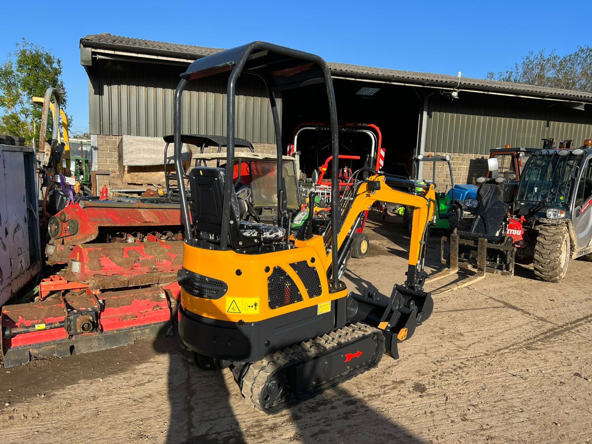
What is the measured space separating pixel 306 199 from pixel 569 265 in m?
5.47

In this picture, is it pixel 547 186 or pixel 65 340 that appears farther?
pixel 547 186

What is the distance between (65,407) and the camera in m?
3.46

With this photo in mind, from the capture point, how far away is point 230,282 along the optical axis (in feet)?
10.2

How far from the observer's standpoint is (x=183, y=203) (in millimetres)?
3422

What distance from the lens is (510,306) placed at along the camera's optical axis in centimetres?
599

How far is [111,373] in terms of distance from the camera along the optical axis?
4027mm

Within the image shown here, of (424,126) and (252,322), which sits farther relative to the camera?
(424,126)

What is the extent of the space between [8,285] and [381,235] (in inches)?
362

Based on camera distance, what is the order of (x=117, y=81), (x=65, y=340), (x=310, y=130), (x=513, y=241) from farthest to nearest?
(x=310, y=130) > (x=117, y=81) > (x=513, y=241) > (x=65, y=340)

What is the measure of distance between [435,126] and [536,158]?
240 inches

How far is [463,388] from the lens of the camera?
12.4 ft

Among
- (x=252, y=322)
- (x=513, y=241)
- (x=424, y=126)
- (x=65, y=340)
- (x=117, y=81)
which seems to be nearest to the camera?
(x=252, y=322)

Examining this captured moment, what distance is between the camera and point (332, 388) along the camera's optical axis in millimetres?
3729

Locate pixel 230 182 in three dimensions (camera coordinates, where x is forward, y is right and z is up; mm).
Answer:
(2863, -445, 268)

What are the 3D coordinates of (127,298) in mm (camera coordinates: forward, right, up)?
(4707, -1888, -860)

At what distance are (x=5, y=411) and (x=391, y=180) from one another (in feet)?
13.7

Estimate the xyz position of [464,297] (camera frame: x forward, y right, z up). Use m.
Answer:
(6.36, 2.56, -1.14)

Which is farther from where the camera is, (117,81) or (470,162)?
(470,162)

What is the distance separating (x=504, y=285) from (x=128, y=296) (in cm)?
588

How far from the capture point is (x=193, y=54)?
32.2 ft

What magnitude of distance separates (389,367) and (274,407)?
4.61 ft

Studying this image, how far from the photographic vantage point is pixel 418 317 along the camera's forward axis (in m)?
4.64
